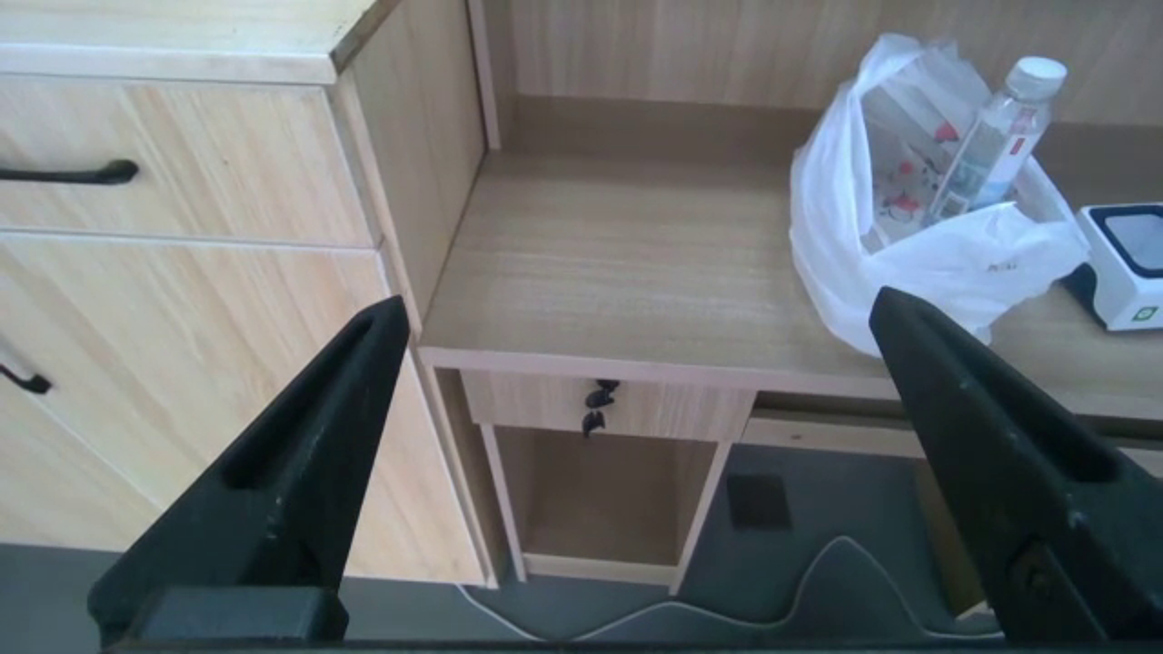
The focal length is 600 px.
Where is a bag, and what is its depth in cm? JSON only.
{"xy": [984, 260], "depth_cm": 43.7}
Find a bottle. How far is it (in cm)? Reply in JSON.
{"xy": [1011, 124], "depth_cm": 49.6}
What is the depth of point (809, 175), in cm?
53.7
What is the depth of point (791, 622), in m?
0.987
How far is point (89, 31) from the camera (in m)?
0.355
